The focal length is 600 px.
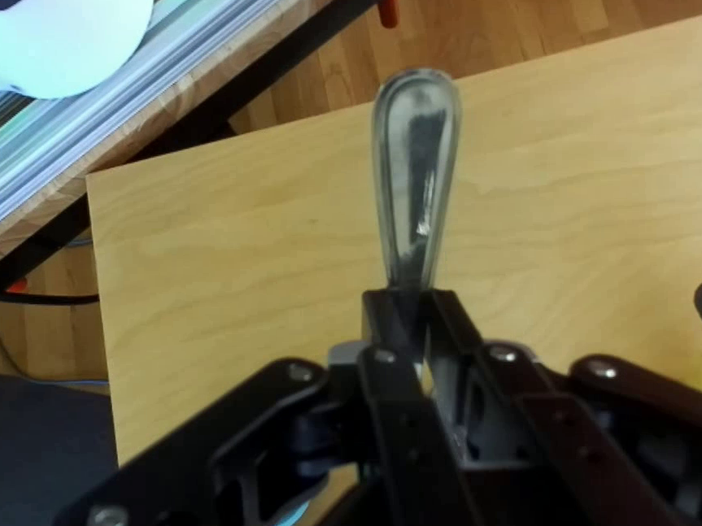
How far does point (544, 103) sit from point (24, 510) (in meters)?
1.247

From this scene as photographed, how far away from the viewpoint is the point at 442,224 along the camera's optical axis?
17.1cm

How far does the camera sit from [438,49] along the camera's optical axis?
1.255 metres

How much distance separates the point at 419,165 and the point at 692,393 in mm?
82

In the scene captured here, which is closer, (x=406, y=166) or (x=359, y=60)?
(x=406, y=166)

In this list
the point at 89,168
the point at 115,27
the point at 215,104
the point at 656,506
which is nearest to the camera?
the point at 656,506

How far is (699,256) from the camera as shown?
40.2cm

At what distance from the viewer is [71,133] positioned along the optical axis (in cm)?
42.6

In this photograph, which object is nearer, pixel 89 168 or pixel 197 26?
pixel 197 26

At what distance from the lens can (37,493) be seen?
1.169m

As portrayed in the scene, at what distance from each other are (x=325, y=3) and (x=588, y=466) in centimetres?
46.3

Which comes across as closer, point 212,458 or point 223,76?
point 212,458

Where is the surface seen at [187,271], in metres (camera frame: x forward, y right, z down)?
(0.436, -0.122, 0.006)

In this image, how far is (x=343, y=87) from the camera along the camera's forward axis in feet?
4.155

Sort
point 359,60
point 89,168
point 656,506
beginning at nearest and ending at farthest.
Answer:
point 656,506, point 89,168, point 359,60

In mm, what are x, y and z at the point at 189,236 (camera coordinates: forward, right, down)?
(441, -121, -20)

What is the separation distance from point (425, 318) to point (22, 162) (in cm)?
37.0

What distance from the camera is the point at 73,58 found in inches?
15.55

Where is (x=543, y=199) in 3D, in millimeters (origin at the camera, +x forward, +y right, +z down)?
(419, 131, -43)

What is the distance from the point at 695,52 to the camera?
16.75 inches

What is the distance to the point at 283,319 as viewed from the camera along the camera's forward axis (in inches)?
16.62

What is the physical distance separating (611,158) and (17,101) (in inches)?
16.85

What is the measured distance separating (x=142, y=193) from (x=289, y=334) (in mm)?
160
